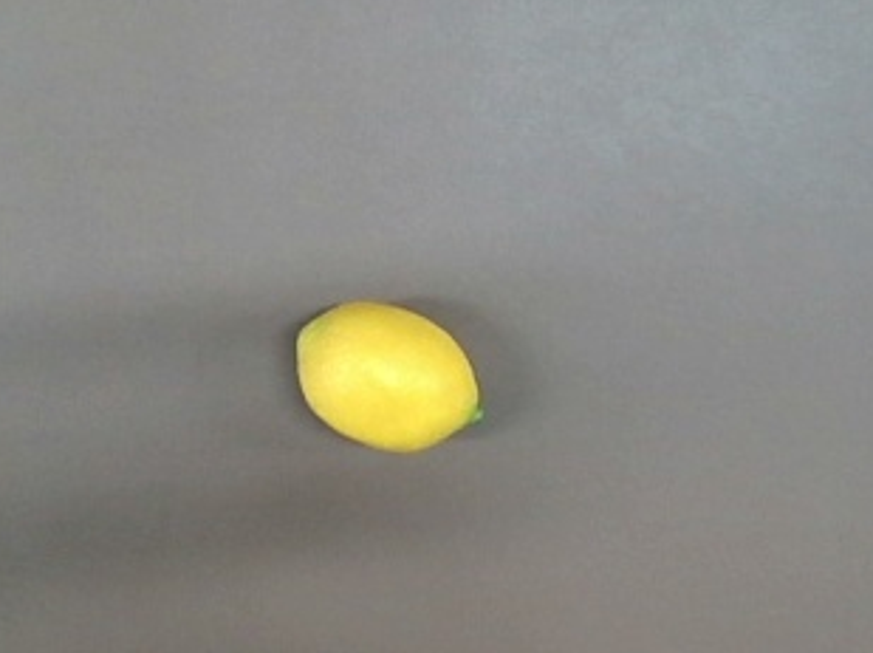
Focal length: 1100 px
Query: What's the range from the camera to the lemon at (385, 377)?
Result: roughly 47.4cm
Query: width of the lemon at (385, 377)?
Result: roughly 7.6cm
